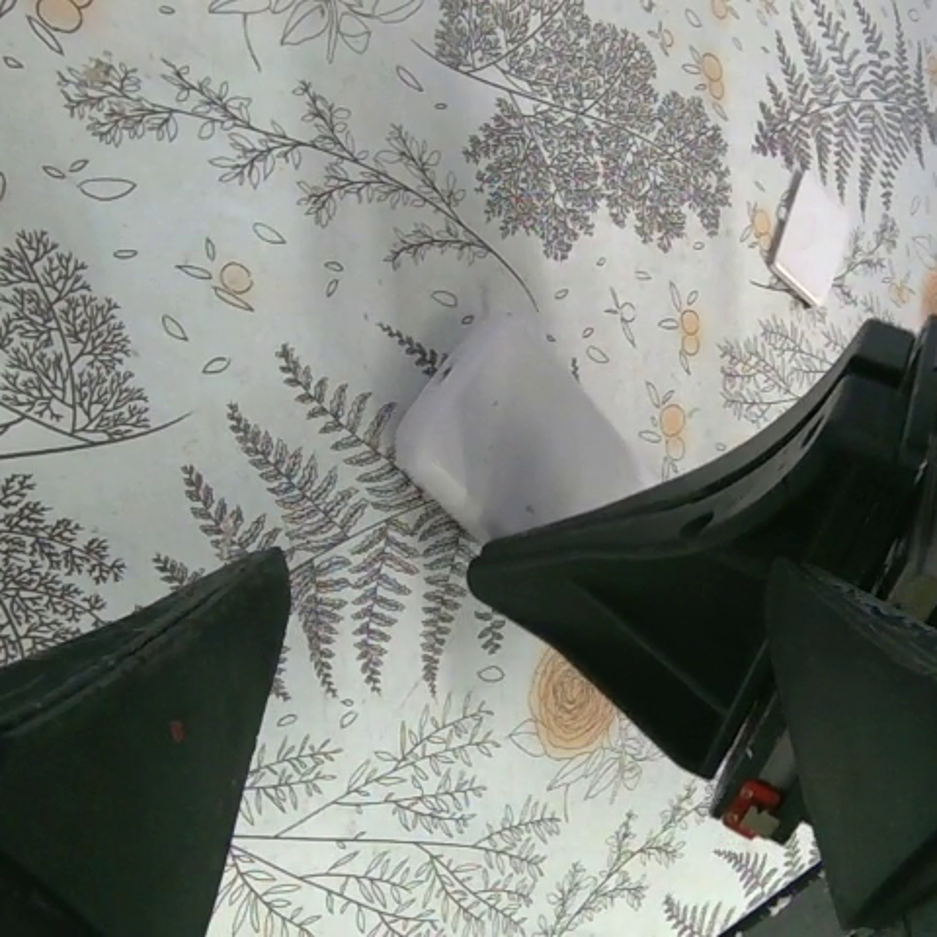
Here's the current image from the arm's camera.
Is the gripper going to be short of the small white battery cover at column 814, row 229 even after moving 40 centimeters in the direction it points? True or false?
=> false
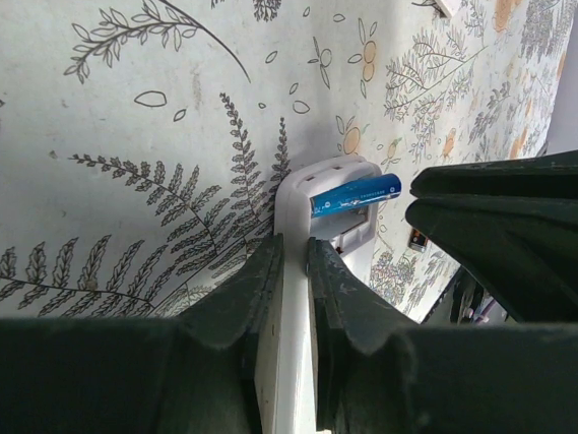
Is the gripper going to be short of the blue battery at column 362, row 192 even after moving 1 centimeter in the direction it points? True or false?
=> true
